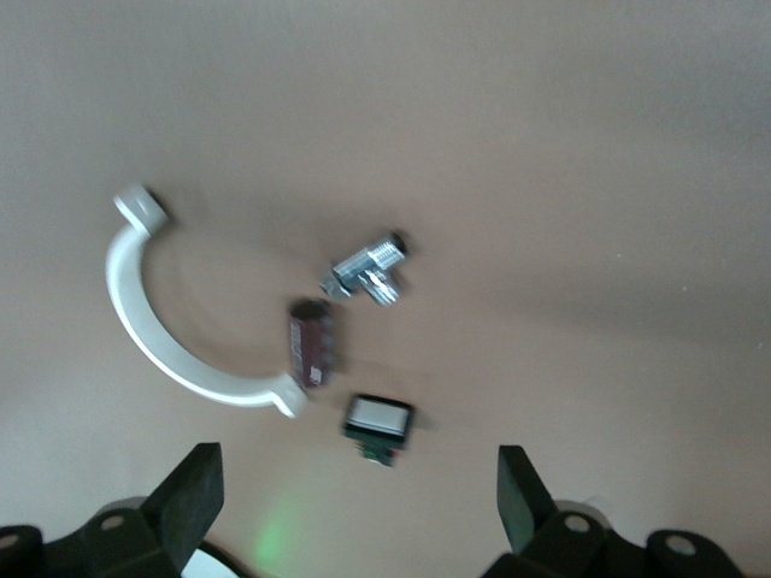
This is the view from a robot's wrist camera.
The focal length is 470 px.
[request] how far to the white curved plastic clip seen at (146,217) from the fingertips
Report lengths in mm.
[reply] approximately 244 millimetres
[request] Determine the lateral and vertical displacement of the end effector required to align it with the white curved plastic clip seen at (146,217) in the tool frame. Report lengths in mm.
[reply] left: 155 millimetres, up: 101 millimetres
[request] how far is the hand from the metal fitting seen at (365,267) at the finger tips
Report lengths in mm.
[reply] approximately 145 millimetres
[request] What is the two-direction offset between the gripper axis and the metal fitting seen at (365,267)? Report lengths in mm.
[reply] left: 4 millimetres, up: 67 millimetres
